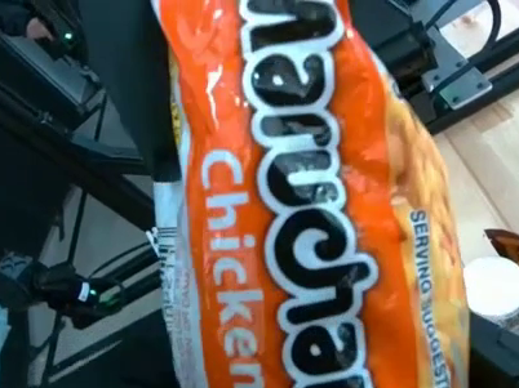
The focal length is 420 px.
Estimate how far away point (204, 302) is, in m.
0.061
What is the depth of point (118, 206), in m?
0.532
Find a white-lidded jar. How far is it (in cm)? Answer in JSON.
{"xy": [502, 302], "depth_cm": 28.2}
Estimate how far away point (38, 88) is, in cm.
355.0
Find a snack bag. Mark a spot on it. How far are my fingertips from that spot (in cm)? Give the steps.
Where the fingertips would meet: at (313, 301), depth ≈ 10.9 cm
Snack bag: at (316, 311), depth ≈ 5.7 cm
Ahead = object depth - fingertip depth = 5.7 - 10.9 = -5.2 cm
Right of the fingertips ≈ -0.5 cm
Down from the fingertips ≈ -0.7 cm
Straight-line distance = sqrt(ahead^2 + right^2 + down^2) = sqrt((-5.2)^2 + (-0.5)^2 + (-0.7)^2) = 5.3 cm
